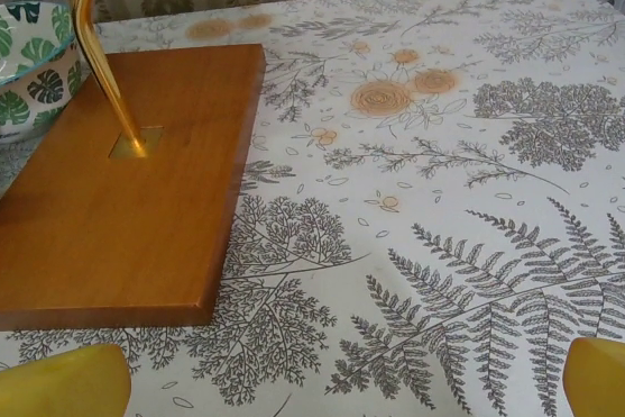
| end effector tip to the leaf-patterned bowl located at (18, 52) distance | 0.34 meters |
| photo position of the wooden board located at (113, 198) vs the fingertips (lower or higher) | higher |
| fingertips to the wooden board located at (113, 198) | 0.18 meters |
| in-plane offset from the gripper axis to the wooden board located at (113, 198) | 0.12 meters to the left, then 0.02 meters down |
